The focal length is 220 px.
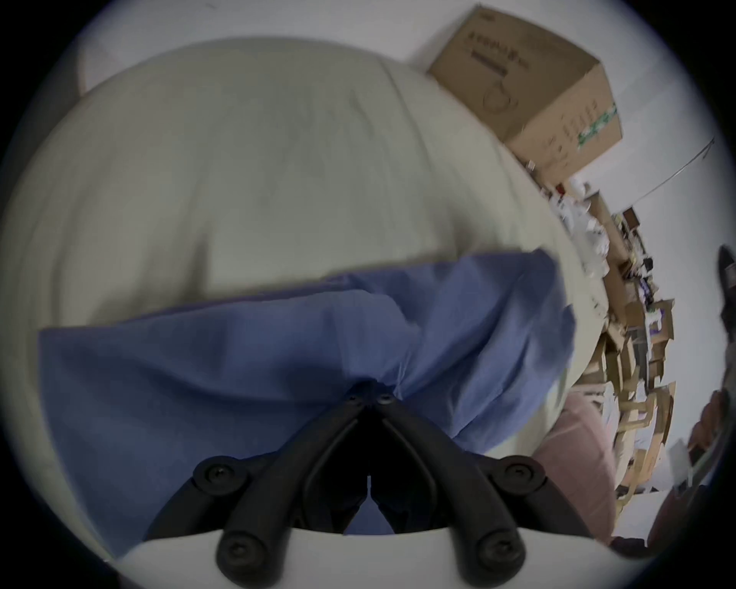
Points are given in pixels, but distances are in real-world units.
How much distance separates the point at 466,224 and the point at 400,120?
0.181 metres

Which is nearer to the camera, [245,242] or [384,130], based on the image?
[245,242]

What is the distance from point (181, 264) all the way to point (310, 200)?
89 millimetres

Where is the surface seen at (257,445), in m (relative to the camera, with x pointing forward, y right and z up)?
(0.084, -0.056, -0.076)

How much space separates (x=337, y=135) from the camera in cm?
16.9

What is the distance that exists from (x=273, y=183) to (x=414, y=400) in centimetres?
17.1

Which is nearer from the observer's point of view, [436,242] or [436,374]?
[436,374]

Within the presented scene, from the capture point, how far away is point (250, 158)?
127mm

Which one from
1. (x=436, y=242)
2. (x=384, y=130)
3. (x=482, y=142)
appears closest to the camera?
(x=436, y=242)

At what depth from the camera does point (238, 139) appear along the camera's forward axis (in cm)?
12.8

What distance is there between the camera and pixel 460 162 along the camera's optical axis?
25.0 centimetres

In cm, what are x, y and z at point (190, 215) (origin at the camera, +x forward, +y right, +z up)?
(9.8, -10.8, 4.9)

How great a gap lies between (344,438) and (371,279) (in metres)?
0.088

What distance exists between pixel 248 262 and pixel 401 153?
18.8 centimetres

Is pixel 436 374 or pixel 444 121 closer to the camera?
pixel 436 374

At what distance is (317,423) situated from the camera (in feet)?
0.233

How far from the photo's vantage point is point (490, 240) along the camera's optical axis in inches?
8.07

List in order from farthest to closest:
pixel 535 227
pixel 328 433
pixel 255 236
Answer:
1. pixel 535 227
2. pixel 255 236
3. pixel 328 433

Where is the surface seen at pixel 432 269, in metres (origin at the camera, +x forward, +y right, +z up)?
(0.150, 0.045, 0.019)

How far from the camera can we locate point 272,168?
131 millimetres

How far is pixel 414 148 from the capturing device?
0.211m

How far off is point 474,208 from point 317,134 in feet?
0.592

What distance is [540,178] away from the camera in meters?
0.573
